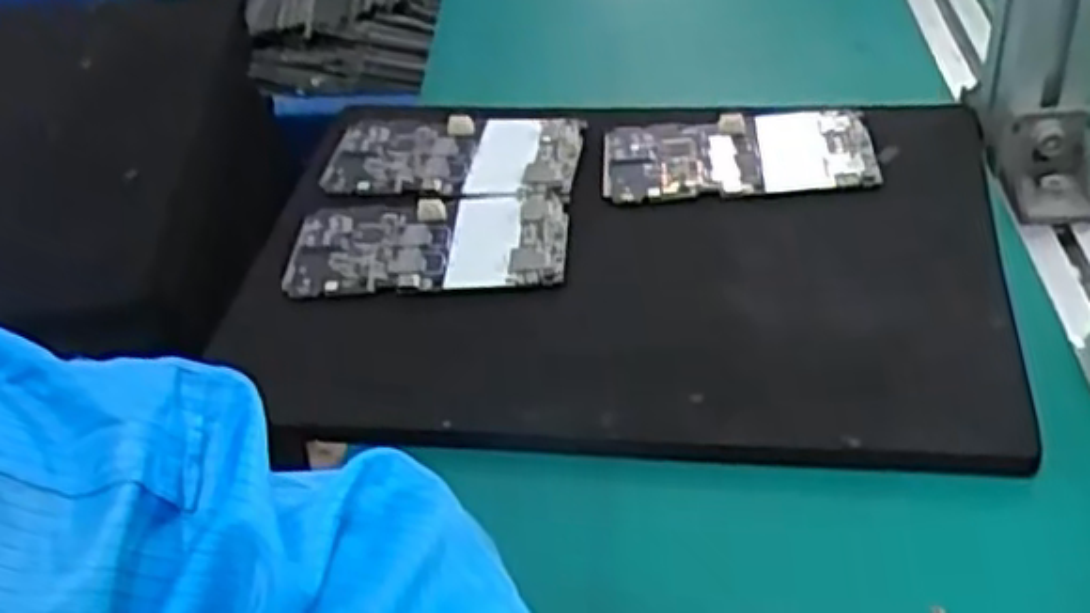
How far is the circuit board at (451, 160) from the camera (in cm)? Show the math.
Edge pixels: (330, 157), (579, 155)
Real size ~ 12.8 cm
Size in the image = sqrt((579 - 330)**2 + (157 - 155)**2) = 249 px
Focal length ~ 1160 px
Distance from the camera = focal length * real size / size in the image = 1160 * 12.8 / 249 = 59.6 cm
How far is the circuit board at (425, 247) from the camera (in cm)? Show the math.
Edge pixels: (290, 253), (569, 238)
Real size ~ 13.0 cm
Size in the image = sqrt((569 - 290)**2 + (253 - 238)**2) = 279 px
Distance from the camera = focal length * real size / size in the image = 1160 * 13.0 / 279 = 54.1 cm
